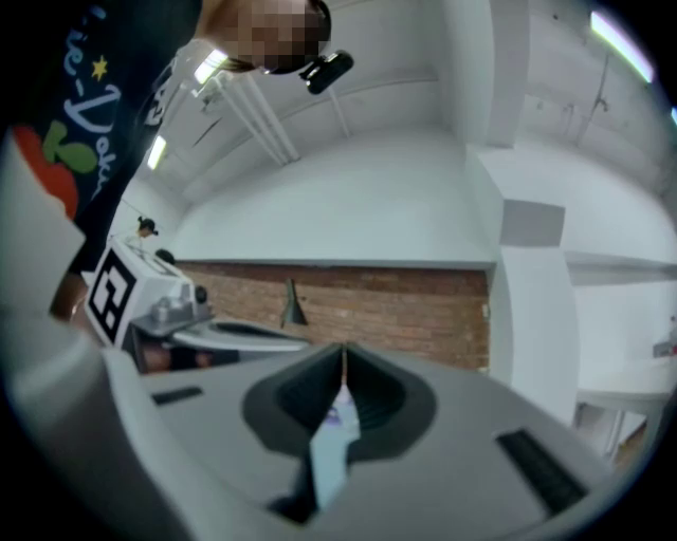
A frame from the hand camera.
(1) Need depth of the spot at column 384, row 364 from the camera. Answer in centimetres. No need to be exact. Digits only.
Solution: 7
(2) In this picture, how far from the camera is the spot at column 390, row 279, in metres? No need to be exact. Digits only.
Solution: 0.86
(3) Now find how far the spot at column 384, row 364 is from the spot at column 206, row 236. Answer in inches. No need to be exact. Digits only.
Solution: 99
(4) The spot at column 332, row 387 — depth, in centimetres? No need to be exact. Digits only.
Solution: 9
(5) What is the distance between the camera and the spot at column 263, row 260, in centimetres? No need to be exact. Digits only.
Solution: 112
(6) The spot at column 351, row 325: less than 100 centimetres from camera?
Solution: yes
